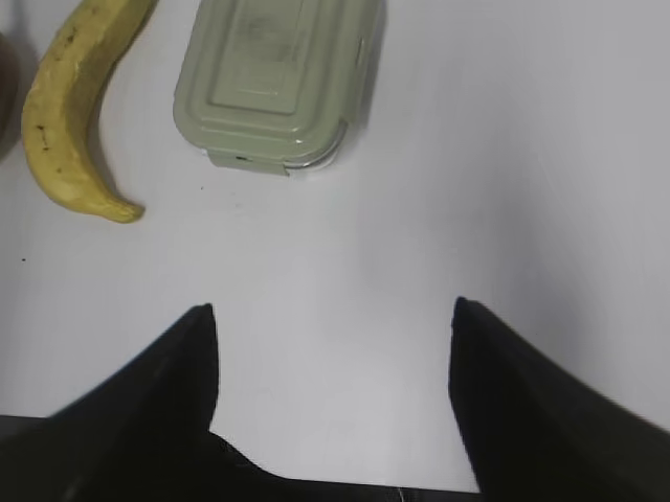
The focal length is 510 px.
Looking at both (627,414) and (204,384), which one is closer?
(627,414)

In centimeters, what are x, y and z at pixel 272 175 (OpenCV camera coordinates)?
(-4.3, -3.8, 34.4)

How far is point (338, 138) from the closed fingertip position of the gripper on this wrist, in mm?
189

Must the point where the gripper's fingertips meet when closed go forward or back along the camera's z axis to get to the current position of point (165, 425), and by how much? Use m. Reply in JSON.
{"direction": "back", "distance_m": 0.033}

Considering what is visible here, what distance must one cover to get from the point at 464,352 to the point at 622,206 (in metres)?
0.247

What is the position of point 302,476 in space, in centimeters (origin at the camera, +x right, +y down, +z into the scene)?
(-2.1, 14.3, 30.2)

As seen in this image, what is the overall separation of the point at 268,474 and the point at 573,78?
30.7 cm

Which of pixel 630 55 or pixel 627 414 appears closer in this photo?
pixel 627 414

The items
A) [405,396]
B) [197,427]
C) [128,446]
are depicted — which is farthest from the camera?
[405,396]

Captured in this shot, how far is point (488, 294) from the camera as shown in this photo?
0.307 meters

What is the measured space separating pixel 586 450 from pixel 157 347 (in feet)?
0.237

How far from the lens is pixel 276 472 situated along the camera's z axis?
0.999 feet

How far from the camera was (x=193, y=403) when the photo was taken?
0.334ft

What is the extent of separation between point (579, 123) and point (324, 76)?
0.533 ft

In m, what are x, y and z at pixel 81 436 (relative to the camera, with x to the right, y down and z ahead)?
(-0.035, 0.028, 0.070)

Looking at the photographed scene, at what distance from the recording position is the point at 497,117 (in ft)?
1.083

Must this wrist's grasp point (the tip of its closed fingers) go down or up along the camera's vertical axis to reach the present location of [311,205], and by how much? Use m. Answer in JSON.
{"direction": "up", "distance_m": 0.043}

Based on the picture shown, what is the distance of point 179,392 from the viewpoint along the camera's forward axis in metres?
0.095

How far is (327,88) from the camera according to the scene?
11.27 inches

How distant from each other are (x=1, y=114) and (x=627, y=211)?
0.404 meters

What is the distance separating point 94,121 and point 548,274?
0.323 meters

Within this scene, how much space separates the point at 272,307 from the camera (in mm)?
325

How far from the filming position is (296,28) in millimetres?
296

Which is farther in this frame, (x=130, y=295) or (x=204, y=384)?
(x=130, y=295)

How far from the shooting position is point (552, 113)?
32.5 cm

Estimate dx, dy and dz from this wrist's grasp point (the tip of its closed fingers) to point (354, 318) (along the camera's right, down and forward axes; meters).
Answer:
(0.012, 0.028, 0.195)

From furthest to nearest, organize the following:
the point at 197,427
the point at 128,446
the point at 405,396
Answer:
1. the point at 405,396
2. the point at 197,427
3. the point at 128,446
